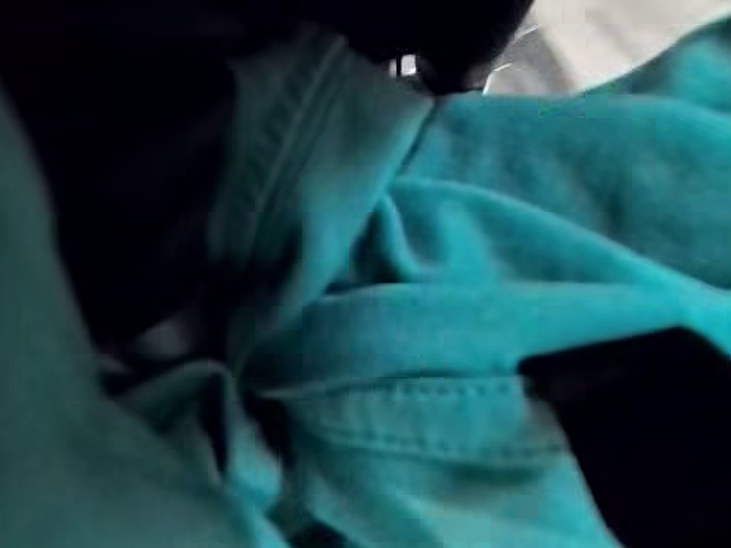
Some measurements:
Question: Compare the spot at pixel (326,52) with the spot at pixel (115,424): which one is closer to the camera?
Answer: the spot at pixel (115,424)

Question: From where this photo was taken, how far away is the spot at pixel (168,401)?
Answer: 8.1 cm

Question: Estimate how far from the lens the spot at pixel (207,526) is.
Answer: 6.6 cm

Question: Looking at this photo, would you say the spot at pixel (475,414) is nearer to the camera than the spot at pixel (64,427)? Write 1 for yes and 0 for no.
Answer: 0

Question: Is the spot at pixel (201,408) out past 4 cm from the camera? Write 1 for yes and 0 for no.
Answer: 1

